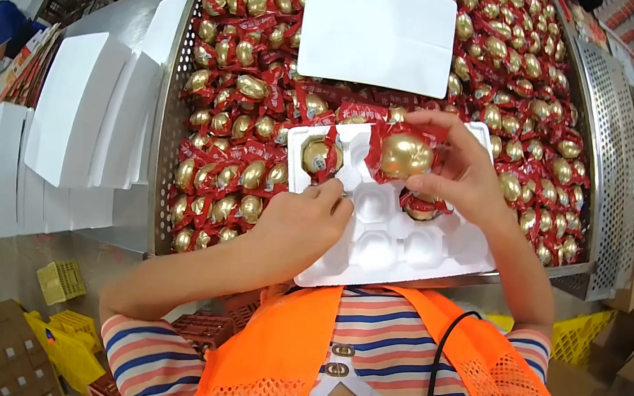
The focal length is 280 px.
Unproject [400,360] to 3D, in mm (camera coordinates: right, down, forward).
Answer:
(81, 161, 230)

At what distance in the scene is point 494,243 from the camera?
0.266 meters

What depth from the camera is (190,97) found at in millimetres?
536

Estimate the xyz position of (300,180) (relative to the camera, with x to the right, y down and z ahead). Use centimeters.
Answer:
(-2.1, -2.2, 33.7)

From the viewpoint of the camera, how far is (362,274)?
329 mm

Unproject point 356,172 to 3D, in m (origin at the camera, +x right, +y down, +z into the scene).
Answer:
(0.048, -0.032, 0.339)

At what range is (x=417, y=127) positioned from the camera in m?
0.236

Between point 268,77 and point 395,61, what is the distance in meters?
0.251

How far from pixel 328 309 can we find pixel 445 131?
220 mm

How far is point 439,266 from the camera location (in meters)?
0.315

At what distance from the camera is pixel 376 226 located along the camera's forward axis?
1.245ft

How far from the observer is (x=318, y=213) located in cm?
26.0

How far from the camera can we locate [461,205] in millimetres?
240

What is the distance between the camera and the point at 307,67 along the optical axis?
0.409 m

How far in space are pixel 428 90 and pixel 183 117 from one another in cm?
49.1
